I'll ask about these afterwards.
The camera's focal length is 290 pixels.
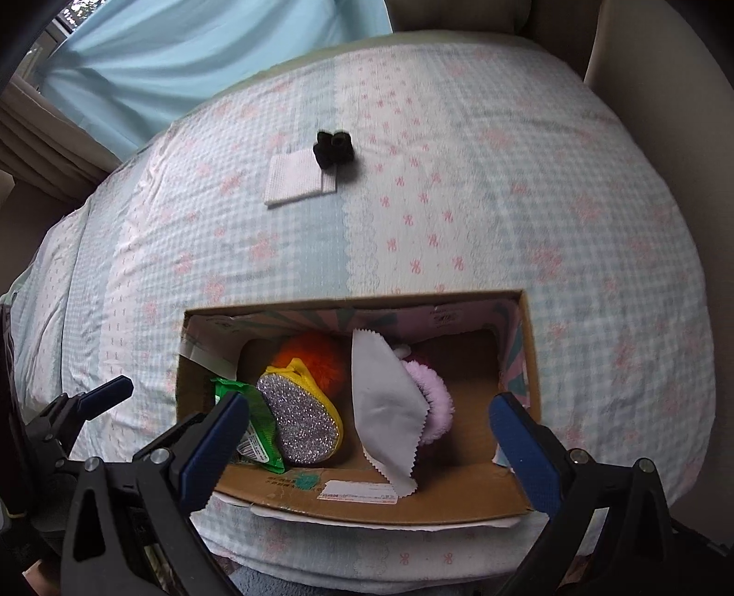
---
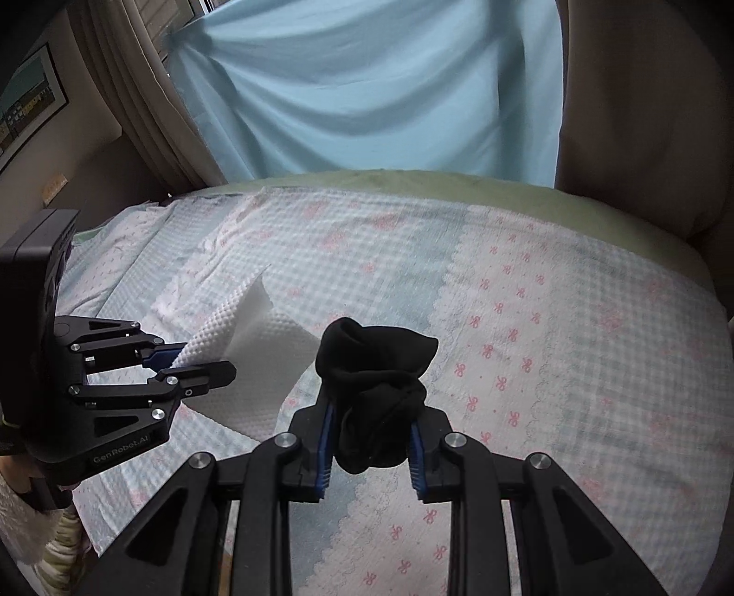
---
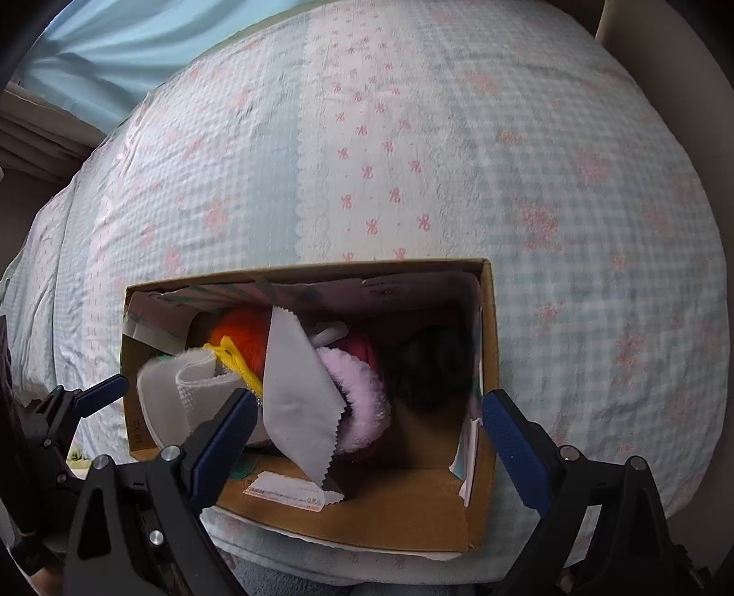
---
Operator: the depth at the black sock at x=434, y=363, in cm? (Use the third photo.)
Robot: 18.9 centimeters
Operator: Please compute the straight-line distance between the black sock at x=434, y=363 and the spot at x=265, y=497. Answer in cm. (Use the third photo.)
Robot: 15.6 centimeters
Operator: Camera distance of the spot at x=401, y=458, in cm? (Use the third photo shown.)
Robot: 20.0 centimeters
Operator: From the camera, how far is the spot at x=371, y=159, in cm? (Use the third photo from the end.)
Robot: 35.8 centimeters
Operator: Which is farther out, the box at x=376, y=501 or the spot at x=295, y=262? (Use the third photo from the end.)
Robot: the spot at x=295, y=262
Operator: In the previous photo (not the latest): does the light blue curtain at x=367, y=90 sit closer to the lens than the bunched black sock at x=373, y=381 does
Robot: nope
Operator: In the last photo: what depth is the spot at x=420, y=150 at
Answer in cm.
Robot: 24.8 centimeters
